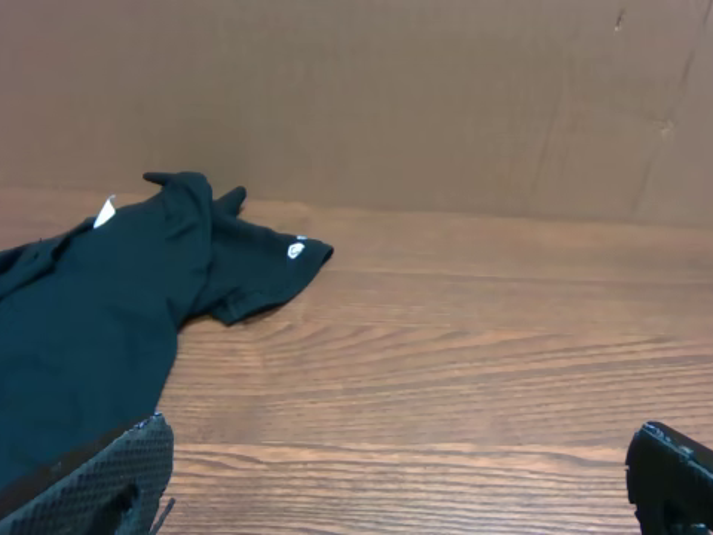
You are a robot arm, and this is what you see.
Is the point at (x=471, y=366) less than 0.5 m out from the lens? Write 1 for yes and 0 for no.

1

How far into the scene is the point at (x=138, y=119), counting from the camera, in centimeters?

56.6 cm.

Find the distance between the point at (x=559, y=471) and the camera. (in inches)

11.1 in.

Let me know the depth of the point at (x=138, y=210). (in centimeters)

49.0 cm.

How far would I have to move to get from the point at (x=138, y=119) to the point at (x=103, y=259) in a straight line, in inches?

9.1 in.

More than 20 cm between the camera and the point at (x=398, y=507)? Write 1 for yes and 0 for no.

1

